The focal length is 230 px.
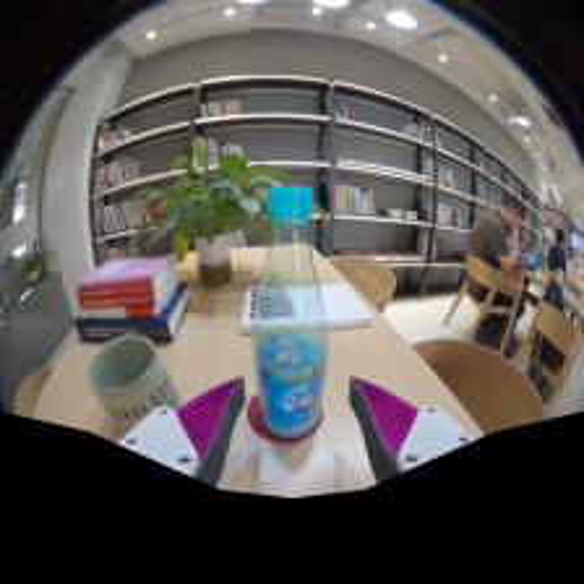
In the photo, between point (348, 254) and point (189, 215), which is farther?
point (348, 254)

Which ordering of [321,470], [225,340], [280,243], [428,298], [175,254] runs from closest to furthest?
1. [280,243]
2. [321,470]
3. [225,340]
4. [175,254]
5. [428,298]

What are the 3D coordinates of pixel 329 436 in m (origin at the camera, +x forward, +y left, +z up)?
(0.206, -0.040, -0.156)

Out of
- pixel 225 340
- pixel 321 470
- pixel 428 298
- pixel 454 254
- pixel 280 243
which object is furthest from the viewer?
pixel 454 254

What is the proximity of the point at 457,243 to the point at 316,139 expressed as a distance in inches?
87.41

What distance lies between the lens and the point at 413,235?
7.371ft

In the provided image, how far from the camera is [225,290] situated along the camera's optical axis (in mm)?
555

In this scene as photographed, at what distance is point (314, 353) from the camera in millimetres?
159

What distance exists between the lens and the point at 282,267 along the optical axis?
5.74 inches

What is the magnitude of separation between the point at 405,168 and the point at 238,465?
100.70 inches

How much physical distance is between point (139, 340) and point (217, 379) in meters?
0.121

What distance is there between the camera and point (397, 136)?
5.054 ft

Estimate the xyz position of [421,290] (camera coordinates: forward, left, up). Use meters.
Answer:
(2.156, -1.363, 0.006)

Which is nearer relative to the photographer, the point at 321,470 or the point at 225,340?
the point at 321,470

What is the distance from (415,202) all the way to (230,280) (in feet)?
7.462

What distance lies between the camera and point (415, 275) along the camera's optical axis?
7.888 feet

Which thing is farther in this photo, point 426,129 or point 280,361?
point 426,129

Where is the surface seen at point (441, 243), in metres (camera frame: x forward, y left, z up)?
(2.351, -1.855, 0.592)

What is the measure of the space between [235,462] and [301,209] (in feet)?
0.756

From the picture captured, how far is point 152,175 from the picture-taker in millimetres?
1371

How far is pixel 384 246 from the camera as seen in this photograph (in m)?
2.258

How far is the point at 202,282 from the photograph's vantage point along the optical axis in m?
0.581

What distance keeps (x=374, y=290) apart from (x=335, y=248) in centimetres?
139.6
